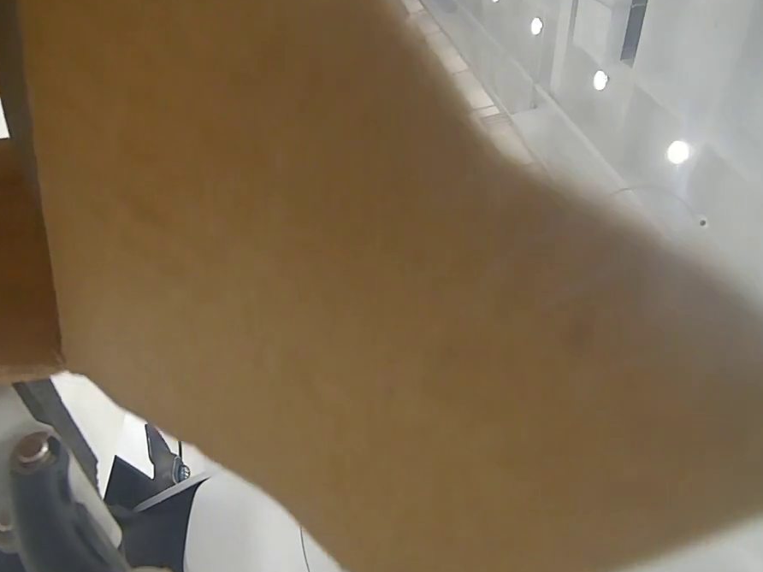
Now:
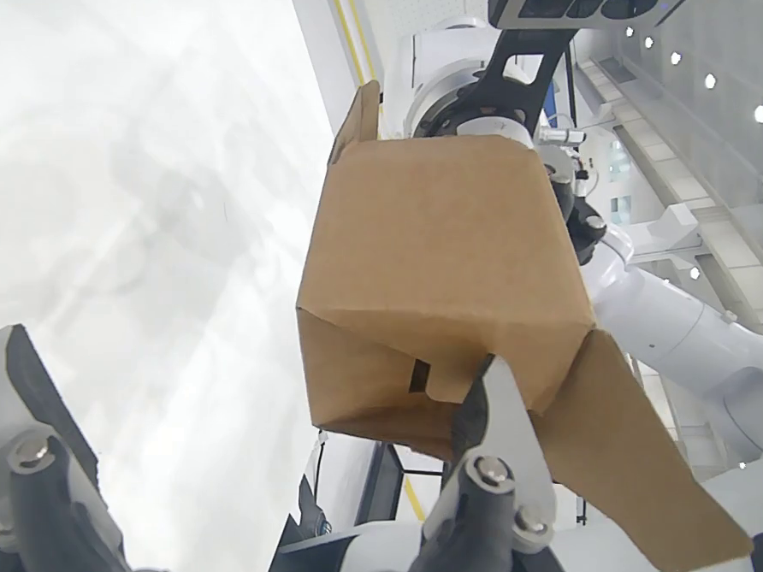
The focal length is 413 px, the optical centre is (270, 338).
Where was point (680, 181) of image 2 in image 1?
[472, 92]
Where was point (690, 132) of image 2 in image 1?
[479, 45]
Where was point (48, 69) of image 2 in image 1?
out of view
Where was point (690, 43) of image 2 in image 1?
out of view
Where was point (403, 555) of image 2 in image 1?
[244, 493]
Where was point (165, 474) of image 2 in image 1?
out of view
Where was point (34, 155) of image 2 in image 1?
out of view
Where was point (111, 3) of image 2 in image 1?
out of view
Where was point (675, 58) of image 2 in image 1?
out of view
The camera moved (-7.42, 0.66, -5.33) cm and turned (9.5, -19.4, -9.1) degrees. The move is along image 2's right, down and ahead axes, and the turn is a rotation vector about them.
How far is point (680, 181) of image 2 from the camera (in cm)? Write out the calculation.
In image 1: (472, 92)
Lens distortion: too large to triangulate
Depth ≈ 444.1 cm
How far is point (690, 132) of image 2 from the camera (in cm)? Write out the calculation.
In image 1: (479, 45)
Lens distortion: too large to triangulate
Depth ≈ 439.2 cm
